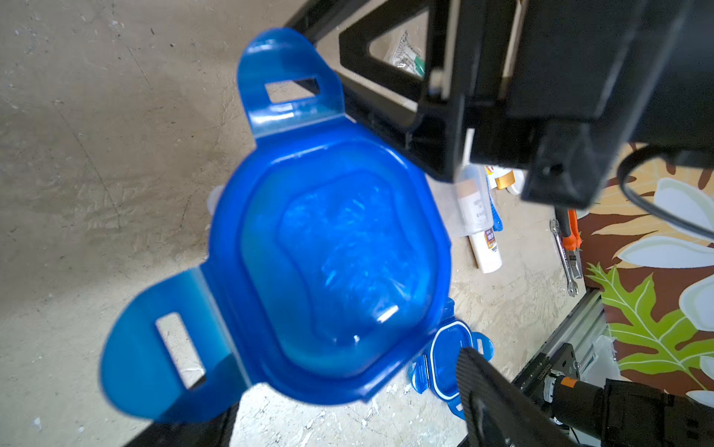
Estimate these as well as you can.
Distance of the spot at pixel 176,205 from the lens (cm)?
18.1
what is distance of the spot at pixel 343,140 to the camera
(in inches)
3.3
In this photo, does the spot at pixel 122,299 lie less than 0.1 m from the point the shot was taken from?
No.
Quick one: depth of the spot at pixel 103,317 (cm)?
15.6
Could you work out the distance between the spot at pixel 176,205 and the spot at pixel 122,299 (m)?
0.064
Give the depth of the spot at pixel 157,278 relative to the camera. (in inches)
6.7
